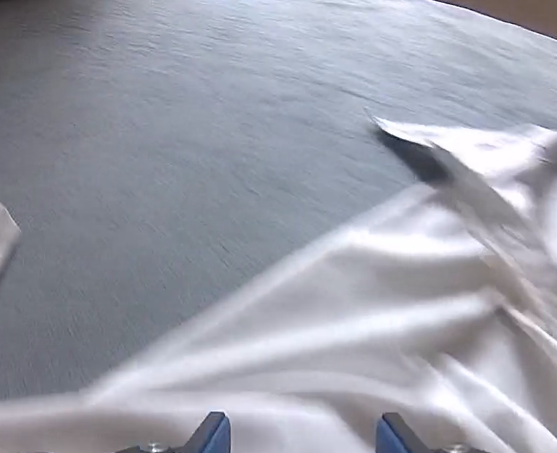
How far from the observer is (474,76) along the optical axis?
47.8cm

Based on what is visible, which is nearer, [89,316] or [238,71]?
[89,316]

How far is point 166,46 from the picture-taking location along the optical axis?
431 mm

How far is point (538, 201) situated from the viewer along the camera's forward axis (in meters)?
0.341

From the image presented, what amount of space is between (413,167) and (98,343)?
0.737 ft

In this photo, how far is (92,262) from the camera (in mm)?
259

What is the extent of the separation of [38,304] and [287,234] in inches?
5.24

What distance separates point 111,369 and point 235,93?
0.240 meters

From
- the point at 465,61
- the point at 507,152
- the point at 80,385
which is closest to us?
the point at 80,385

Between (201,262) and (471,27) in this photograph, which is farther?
(471,27)

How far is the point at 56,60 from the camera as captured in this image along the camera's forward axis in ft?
1.302

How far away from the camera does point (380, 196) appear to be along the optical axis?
315 mm

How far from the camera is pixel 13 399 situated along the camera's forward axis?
193 mm

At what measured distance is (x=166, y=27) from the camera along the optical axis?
1.495ft

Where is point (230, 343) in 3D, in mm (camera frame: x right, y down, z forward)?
(-21, 50, 224)

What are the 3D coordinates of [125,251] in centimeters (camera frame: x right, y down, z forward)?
(-7.8, 1.1, 26.6)

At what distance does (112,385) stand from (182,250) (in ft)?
0.284

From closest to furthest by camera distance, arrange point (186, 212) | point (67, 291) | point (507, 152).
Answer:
point (67, 291)
point (186, 212)
point (507, 152)

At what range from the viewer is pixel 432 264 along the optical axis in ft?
0.892

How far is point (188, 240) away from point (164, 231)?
0.016 meters

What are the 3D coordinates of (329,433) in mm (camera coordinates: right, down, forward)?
(19, 78, 193)

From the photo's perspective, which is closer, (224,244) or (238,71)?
(224,244)

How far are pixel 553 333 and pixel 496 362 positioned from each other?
0.181 ft
